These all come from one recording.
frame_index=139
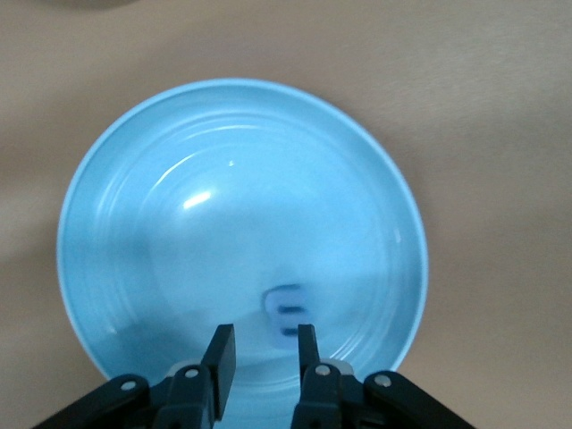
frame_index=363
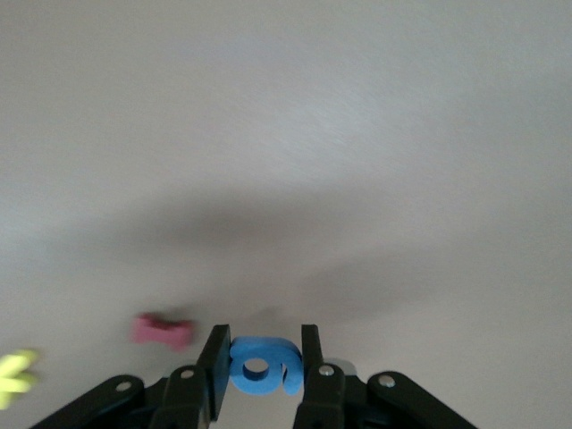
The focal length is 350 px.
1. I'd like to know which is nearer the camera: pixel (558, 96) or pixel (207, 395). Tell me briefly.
Pixel (207, 395).
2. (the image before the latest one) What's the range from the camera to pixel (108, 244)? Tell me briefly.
Its depth is about 20.0 cm.
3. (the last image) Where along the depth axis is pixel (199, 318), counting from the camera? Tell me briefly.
About 20.1 cm.
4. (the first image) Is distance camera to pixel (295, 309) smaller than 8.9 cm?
nope
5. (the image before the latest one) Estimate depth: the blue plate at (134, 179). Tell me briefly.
Depth: 19.2 cm.
